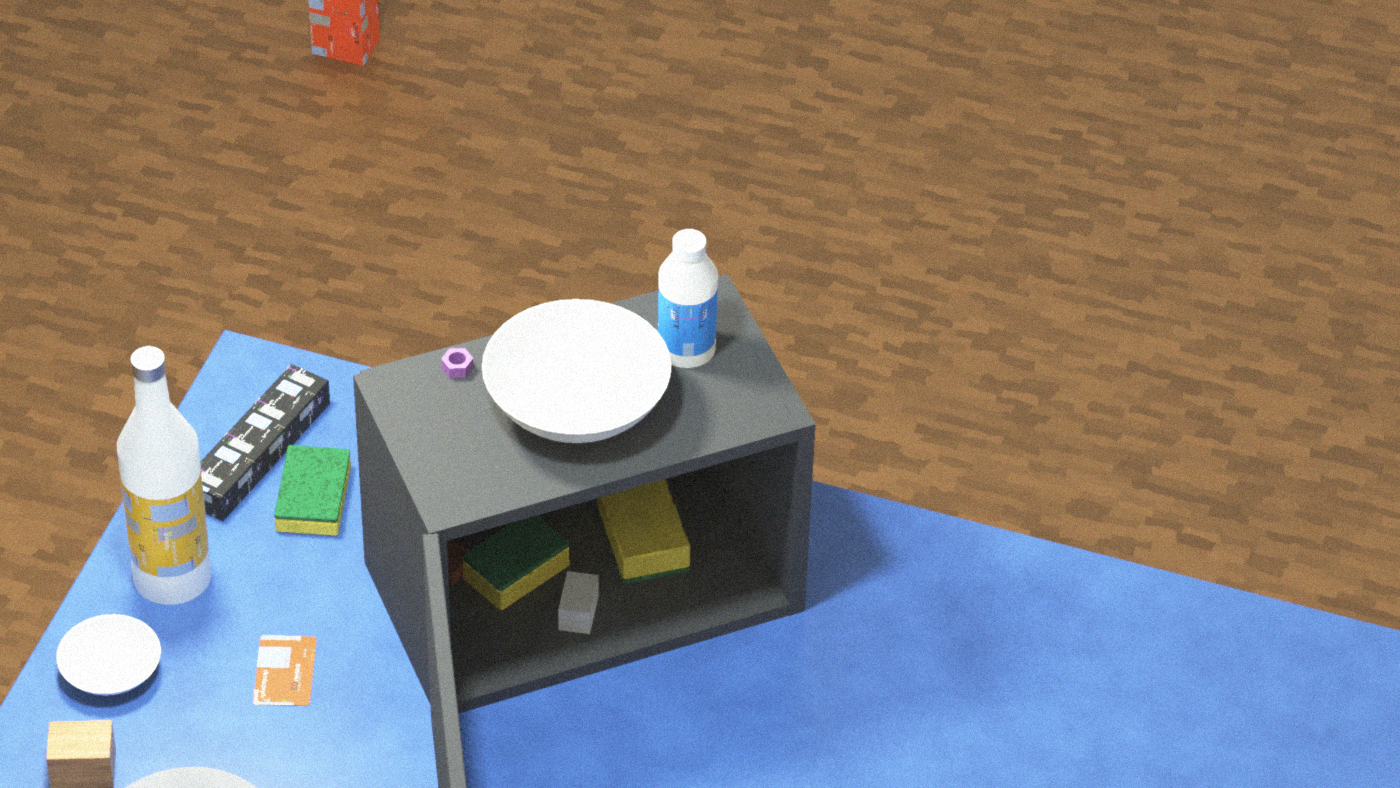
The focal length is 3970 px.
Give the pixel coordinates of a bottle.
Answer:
[162,491]

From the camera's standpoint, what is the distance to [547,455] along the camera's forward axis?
142.89 inches

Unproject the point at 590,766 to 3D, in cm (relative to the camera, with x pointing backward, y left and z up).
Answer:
(-371.3, 10.2, -34.8)

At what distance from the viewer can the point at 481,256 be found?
17.986 ft

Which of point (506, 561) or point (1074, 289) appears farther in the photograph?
point (1074, 289)

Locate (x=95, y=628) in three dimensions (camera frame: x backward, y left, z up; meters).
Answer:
(-3.796, 0.578, -0.224)

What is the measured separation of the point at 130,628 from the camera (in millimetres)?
3797

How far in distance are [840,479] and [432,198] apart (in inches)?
30.26

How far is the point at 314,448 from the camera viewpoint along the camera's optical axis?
3.96 m

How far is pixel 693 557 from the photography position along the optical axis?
3876mm

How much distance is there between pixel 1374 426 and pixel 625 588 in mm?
1745

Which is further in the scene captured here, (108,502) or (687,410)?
(108,502)

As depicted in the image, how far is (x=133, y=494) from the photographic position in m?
3.74

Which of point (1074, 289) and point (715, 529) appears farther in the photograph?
point (1074, 289)

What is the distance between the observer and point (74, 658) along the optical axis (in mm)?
3780

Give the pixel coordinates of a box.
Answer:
[261, 438]

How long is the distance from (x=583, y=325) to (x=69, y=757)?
0.62 m

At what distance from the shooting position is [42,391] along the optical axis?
5.29 metres

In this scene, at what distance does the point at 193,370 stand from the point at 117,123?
514 mm
